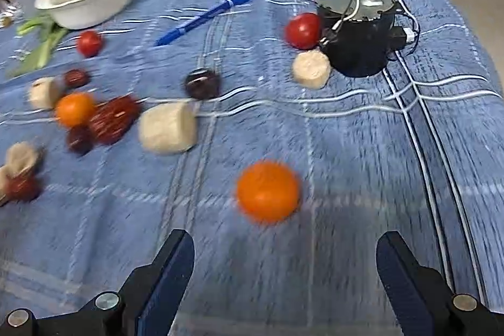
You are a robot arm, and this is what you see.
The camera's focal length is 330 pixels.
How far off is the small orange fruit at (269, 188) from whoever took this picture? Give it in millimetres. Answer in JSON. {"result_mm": 165}
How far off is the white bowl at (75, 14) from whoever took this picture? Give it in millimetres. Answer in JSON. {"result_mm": 314}
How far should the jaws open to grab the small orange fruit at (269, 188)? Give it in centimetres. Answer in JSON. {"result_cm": 3.3}
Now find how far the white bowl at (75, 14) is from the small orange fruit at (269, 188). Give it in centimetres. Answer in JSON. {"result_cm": 33.8}
